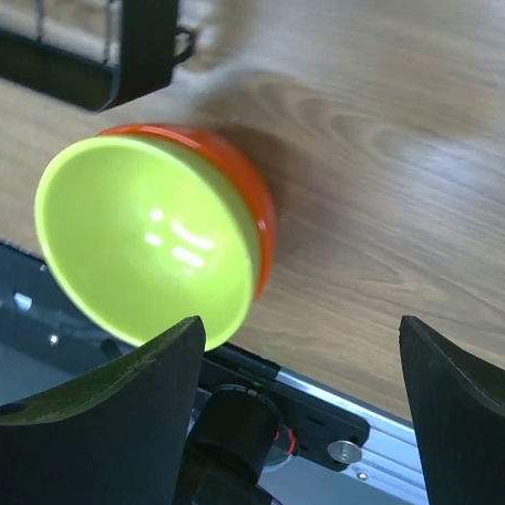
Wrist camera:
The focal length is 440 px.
Input: Say whether the bowl @ (151, 244) is less than 30 centimetres from the pincer tips. (Y/N)
Output: Y
Input: Looking at the image, how far left or right of the fingertips is the dish rack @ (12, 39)? No need to be exact.
Output: left: 15 centimetres
